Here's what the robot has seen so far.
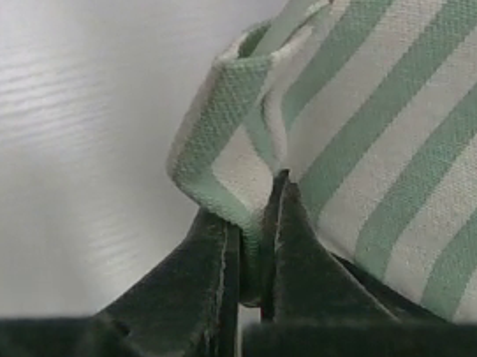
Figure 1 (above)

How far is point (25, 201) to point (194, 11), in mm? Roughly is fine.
Around 124mm, point to point.
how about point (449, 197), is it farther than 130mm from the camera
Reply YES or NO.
YES
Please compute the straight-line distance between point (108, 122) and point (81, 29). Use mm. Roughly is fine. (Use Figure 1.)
Just about 49mm.
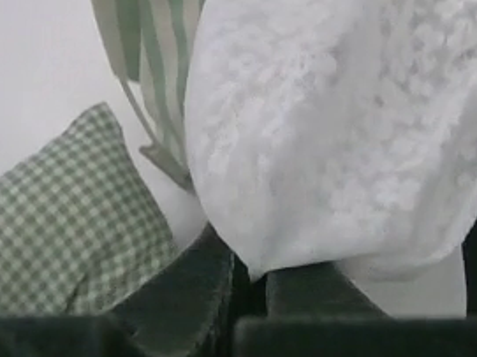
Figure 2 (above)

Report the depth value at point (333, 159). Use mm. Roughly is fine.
Looks like 106mm.
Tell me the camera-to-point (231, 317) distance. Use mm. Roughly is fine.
Somewhere near 86mm.
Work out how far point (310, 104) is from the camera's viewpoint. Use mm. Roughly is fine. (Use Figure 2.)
105mm or so.
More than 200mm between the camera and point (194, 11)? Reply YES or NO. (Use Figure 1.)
YES
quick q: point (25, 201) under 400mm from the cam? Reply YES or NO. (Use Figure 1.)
YES
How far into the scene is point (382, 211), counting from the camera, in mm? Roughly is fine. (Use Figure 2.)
104mm or so.
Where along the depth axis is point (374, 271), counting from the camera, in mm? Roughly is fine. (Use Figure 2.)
I'd estimate 106mm.
